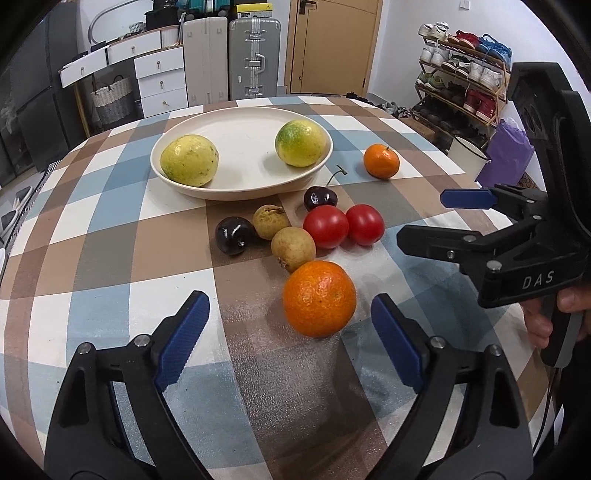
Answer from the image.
Question: Distance between the spot at pixel column 306, row 56 and the spot at pixel column 448, row 264 please
Report lengths in cm. Return JSON.
Answer: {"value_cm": 268.5}

Question: Distance between the spot at pixel column 246, row 326 and the spot at pixel column 389, row 180 please
Report lengths in cm. Return JSON.
Answer: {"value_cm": 26.0}

Question: Distance between the spot at pixel column 364, row 288 and the spot at pixel column 374, row 364 please
Report lengths in cm. Return JSON.
Answer: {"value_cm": 6.4}

Question: Is the spot at pixel column 374, row 364 at a shallower depth than the spot at pixel column 364, row 288? Return JSON.
Answer: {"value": true}

